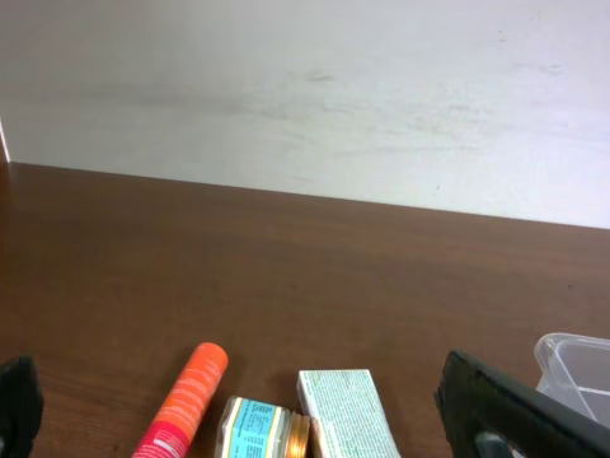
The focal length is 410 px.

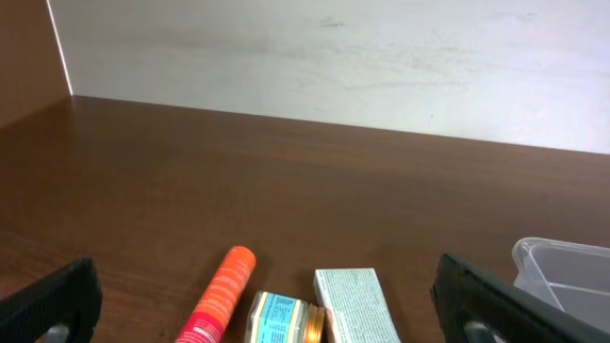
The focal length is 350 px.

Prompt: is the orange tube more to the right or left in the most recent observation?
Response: Left

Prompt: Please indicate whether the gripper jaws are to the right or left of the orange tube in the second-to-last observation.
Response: Right

